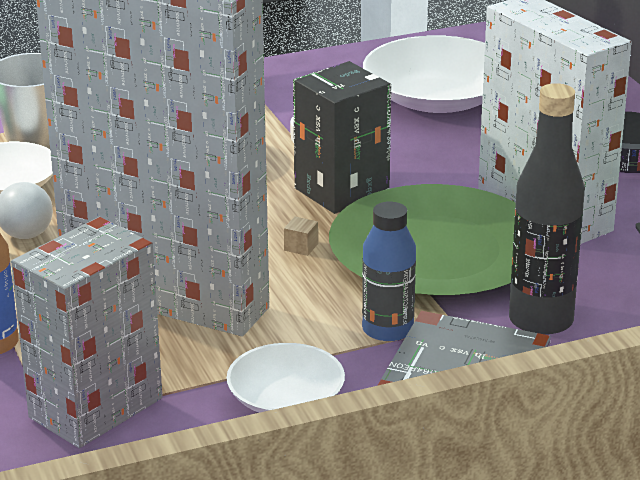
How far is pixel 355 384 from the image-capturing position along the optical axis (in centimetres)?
151.2

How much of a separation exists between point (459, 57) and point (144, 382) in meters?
0.743

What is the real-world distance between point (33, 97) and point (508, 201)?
512 millimetres

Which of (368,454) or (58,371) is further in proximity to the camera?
(58,371)

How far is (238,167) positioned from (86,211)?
17.7 centimetres

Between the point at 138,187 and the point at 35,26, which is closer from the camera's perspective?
the point at 138,187

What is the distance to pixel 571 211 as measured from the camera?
4.978 ft

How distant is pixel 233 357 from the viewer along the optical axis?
5.066ft

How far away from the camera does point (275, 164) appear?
6.094ft

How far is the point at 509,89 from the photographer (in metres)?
1.714

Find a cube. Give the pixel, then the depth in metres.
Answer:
(301, 236), 1.686 metres

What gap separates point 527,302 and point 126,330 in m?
0.376

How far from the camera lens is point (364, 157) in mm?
1756

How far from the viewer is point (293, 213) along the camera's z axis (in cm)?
176.6

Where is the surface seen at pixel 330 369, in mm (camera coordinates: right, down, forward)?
(9, 112, 1501)

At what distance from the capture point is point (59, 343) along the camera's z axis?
1.387m

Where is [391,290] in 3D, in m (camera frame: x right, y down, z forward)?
(0.064, 0.045, 1.538)

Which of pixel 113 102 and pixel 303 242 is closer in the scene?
pixel 113 102
